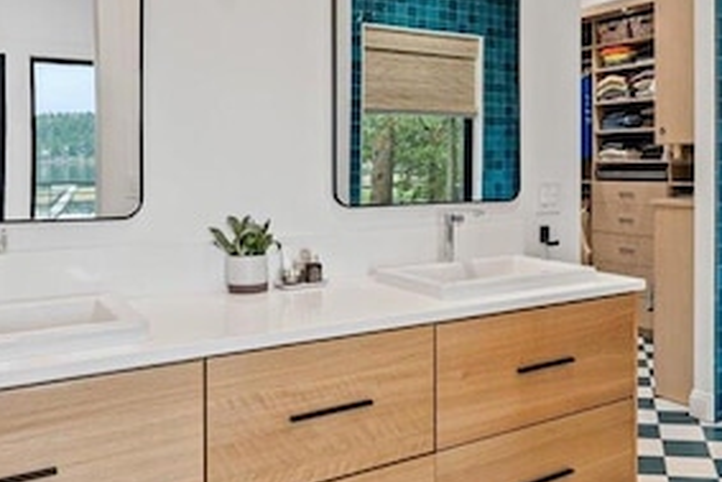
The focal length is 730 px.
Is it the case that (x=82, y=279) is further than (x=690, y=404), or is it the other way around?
(x=690, y=404)

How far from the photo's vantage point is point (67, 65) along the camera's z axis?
1.97 meters

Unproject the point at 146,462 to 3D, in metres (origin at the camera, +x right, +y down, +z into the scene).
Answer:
(-0.38, 0.41, 1.56)

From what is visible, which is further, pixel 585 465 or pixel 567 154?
pixel 567 154

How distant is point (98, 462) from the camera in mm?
1518

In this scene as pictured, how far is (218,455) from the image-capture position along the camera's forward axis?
5.30ft

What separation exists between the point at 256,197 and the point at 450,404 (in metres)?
0.82

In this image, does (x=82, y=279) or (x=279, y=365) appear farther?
(x=82, y=279)

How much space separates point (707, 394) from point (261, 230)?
2.18 meters

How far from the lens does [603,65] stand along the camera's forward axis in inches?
212

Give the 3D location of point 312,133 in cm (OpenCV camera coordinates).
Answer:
(-13, -33, 226)

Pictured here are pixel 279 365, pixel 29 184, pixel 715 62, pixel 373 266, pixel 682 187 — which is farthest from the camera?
pixel 682 187

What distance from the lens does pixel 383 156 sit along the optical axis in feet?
7.80

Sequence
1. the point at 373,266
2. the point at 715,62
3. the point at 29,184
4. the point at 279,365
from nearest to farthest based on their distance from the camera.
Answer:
the point at 279,365 < the point at 29,184 < the point at 373,266 < the point at 715,62

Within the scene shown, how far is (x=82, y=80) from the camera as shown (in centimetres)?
199

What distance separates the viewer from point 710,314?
303 cm

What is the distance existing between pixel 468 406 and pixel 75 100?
124 centimetres

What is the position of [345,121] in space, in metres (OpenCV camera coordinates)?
(-0.03, -0.38, 2.30)

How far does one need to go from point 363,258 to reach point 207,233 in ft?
1.58

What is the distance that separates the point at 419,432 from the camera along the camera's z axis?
5.97 feet

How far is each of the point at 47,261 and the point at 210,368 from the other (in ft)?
2.03

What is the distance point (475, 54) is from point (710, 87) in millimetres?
1216

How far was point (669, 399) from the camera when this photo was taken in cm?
343
